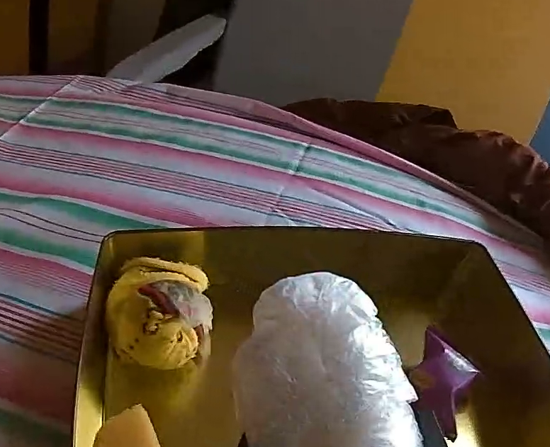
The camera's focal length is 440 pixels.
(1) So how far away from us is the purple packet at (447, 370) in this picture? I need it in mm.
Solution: Roughly 239 mm.
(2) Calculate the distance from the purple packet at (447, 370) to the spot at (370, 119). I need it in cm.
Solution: It comes to 50.1 cm.
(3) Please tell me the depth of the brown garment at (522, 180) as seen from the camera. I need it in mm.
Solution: Roughly 447 mm.
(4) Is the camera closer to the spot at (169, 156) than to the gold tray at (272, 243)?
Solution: No
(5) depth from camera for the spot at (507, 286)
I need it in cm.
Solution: Roughly 27.9 cm from the viewpoint.
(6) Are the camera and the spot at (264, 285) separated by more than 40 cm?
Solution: No
